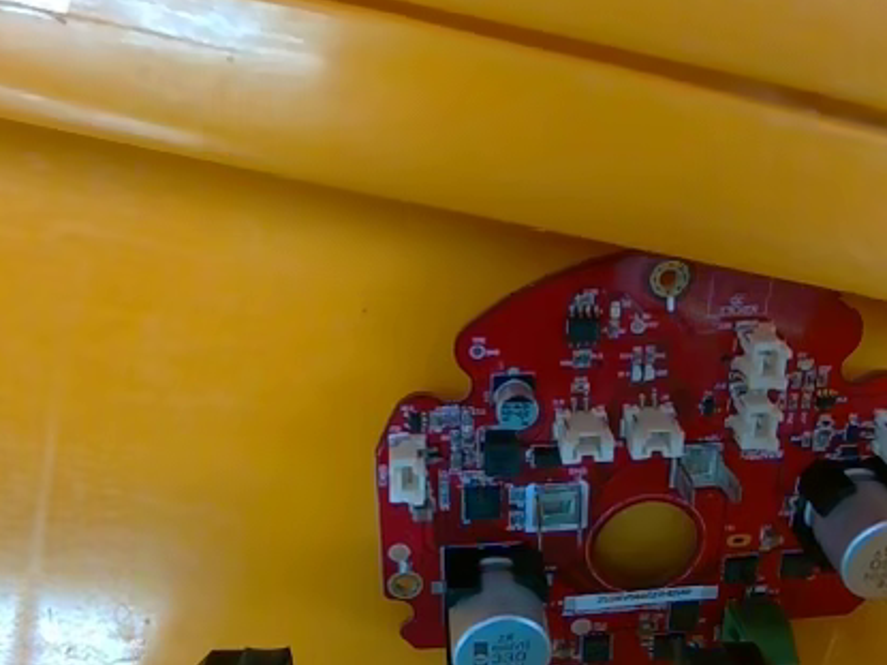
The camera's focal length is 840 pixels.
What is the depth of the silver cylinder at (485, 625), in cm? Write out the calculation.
Physical size: about 1.5 cm
Edge pixels: (449, 625), (546, 625)
Size in the image = 546 - 449 = 97 px
Distance = focal length * physical size / size in the image = 840 * 1.5 / 97 = 13.0 cm
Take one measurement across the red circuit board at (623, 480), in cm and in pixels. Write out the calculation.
Physical size: about 7.2 cm
Edge pixels: (386, 433), (792, 514)
Size in the image = sqrt((792 - 386)^2 + (514 - 433)^2) = 414 px
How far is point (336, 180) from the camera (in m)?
0.072
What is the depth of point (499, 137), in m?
0.072
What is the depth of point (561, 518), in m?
0.141
